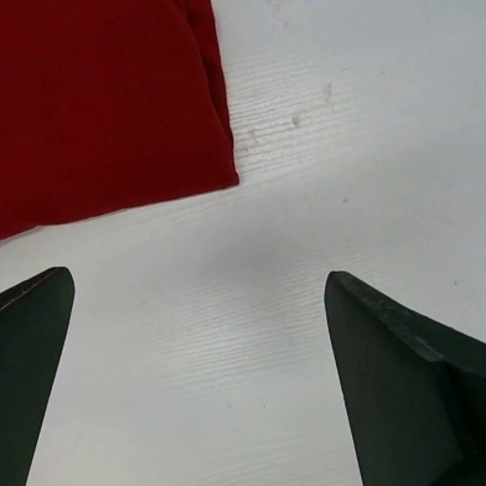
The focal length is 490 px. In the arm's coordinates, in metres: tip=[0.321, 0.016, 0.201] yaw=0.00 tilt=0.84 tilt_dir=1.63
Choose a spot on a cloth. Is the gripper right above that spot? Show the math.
Cloth: pixel (24, 75)
Where the gripper would land: (224, 238)
Gap right in the image: about -0.125 m
Gap up in the image: about 0.103 m
Image right, in the arm's axes = (cos(yaw), sin(yaw)) = (cos(0.00), sin(0.00)) = (1.000, 0.000)
Image up, in the arm's axes = (-sin(yaw), cos(yaw)) = (0.000, 1.000)
Move = gap right * image right + gap up * image up = -0.125 * (1.000, 0.000) + 0.103 * (0.000, 1.000) = (-0.125, 0.103) m
Target = tip + move = (0.321, 0.016) + (-0.125, 0.103) = (0.196, 0.119) m
Distance to move = sqrt((-0.125)^2 + 0.103^2) = 0.162 m
Lined up (within 0.02 m)? 0.162 >= 0.02, so no
